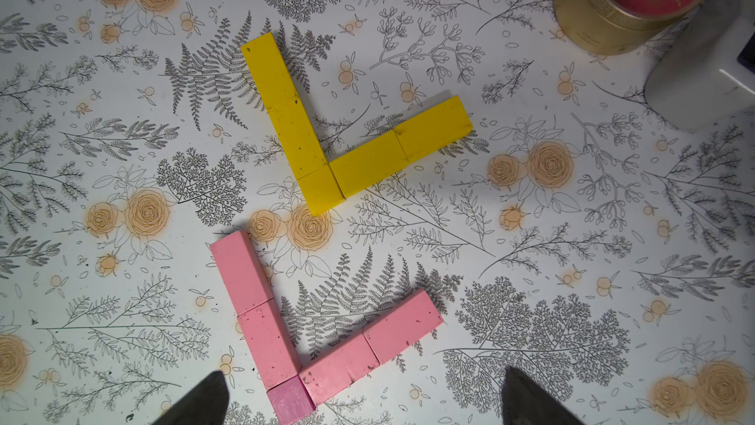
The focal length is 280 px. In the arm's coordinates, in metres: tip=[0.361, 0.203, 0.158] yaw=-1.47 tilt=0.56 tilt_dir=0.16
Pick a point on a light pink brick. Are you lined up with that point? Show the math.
Light pink brick: pixel (241, 272)
Going straight down, the gripper lands at: (370, 306)
Error right in the picture ≈ -0.108 m
Error up in the picture ≈ 0.027 m
Picture right, in the arm's axes = (cos(yaw), sin(yaw)) = (cos(-1.47), sin(-1.47)) = (0.101, -0.995)
Picture up, in the arm's axes = (-sin(yaw), cos(yaw)) = (0.995, 0.101)
Move = error right × picture right + error up × picture up = -0.108 × (0.101, -0.995) + 0.027 × (0.995, 0.101) = (0.016, 0.110) m
Goal = tip + move = (0.361, 0.203) + (0.016, 0.110) = (0.377, 0.313) m
Distance to move = √(0.016² + 0.110²) = 0.111 m
Lined up (within 0.02 m)? 0.111 ≥ 0.02, so no
